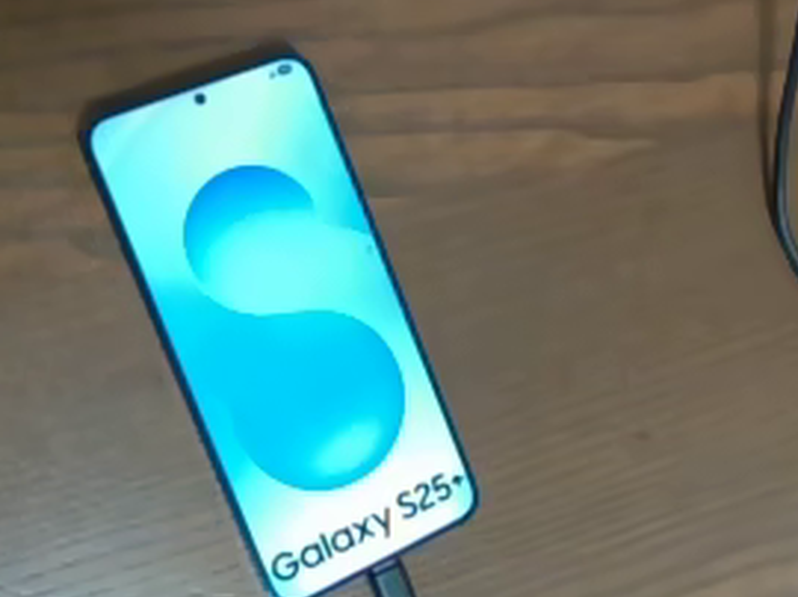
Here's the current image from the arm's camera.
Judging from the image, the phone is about 16.2 cm long.
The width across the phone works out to 7.4 cm.
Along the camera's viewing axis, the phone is 28.7 cm out.
